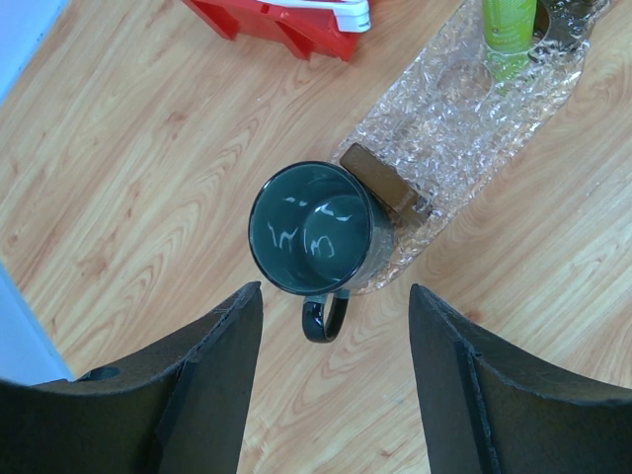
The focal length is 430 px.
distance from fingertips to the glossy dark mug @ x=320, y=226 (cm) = 22.0
